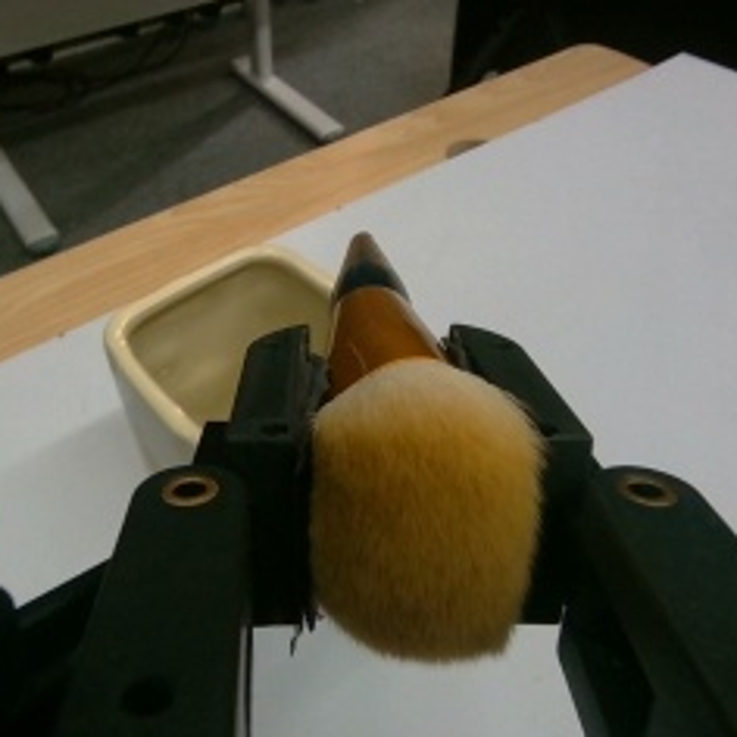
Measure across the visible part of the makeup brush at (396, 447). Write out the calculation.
Physical size ≈ 2.6 cm
Edges: (312, 442), (543, 458)
Size in the image = √((543 − 312)² + (458 − 442)²) = 232 px
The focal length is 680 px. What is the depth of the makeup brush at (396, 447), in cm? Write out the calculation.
Depth = focal length × physical size / size in the image = 680 × 2.6 / 232 = 7.6 cm
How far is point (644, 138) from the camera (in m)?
0.512
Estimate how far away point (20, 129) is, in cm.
168.7
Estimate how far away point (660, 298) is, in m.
0.394
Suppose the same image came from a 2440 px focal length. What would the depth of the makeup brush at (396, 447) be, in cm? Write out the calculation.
Depth = focal length × physical size / size in the image = 2440 × 2.6 / 232 = 27.3 cm
